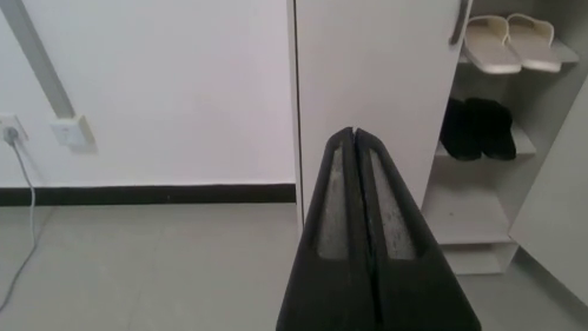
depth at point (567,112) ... 73.6 cm.
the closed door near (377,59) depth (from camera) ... 63.0 cm.
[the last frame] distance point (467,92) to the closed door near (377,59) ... 49.3 cm.
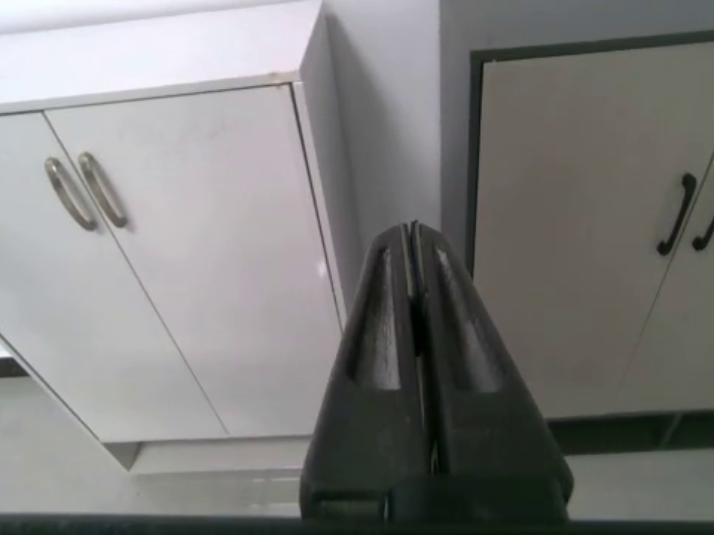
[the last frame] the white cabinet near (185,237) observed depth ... 69.4 cm.
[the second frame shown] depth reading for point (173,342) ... 90.1 cm.
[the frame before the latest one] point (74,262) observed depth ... 116.6 cm.
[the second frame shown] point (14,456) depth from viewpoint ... 109.5 cm.
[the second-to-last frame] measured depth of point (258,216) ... 125.4 cm.
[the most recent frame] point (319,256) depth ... 71.3 cm.
